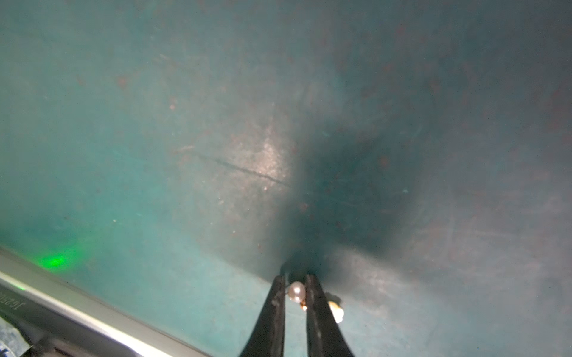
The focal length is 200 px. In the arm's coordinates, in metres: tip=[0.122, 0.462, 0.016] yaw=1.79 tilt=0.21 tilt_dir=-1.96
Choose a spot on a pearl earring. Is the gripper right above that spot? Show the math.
Pearl earring: at (296, 291)
Where the gripper would land: (290, 289)
Error right in the picture ≈ 0.003 m
Error up in the picture ≈ 0.001 m
Picture right, in the arm's axes = (cos(yaw), sin(yaw)) = (cos(1.79), sin(1.79)) = (-0.217, 0.976)
Picture up, in the arm's axes = (-sin(yaw), cos(yaw)) = (-0.976, -0.217)
Move = error right · picture right + error up · picture up = 0.003 · (-0.217, 0.976) + 0.001 · (-0.976, -0.217) = (-0.002, 0.003) m
New position = tip + move = (0.122, 0.462) + (-0.002, 0.003) = (0.120, 0.465) m
Length of the move = √((-0.002)² + 0.003²) = 0.004 m
Lined up (within 0.02 m)? 0.004 < 0.02, so yes
